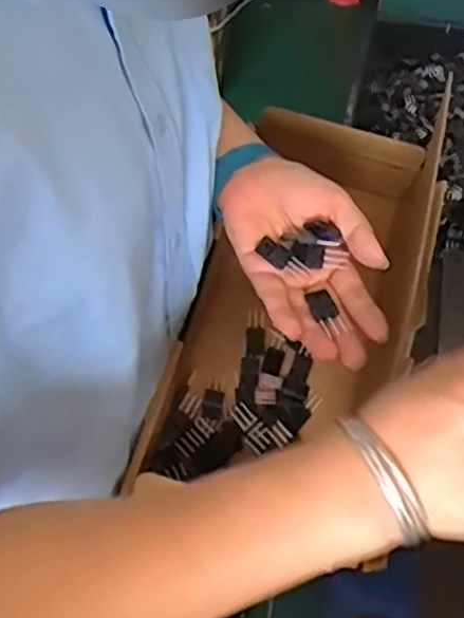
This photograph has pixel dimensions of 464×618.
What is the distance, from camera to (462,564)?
493 millimetres

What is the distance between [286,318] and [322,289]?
42 mm

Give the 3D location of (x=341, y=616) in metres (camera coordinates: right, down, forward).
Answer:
(0.079, 0.217, 0.534)

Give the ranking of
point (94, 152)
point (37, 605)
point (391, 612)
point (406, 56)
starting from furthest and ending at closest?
point (406, 56) > point (391, 612) > point (94, 152) > point (37, 605)

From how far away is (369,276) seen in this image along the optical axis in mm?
647

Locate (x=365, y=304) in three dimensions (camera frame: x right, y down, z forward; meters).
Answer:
(0.086, -0.003, 0.469)

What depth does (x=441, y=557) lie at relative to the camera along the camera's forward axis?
508mm

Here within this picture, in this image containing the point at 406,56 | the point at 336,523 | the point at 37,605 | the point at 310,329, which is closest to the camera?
the point at 37,605

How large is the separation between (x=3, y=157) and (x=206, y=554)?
18.6 centimetres

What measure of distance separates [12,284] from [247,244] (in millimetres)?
182

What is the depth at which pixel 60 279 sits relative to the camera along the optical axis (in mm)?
363

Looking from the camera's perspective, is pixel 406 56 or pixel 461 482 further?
pixel 406 56

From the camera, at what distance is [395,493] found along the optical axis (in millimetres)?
334

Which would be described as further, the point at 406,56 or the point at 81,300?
the point at 406,56

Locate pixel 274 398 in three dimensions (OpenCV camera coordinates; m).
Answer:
(0.035, 0.072, 0.599)

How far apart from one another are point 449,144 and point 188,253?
0.629 metres

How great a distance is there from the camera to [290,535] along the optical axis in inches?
13.03

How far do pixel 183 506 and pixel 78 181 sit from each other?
0.160 meters

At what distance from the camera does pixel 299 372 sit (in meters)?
0.607

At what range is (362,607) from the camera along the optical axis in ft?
1.726

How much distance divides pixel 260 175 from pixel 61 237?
18.3 cm

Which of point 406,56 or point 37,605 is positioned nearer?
point 37,605

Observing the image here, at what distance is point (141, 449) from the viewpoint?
0.539 metres
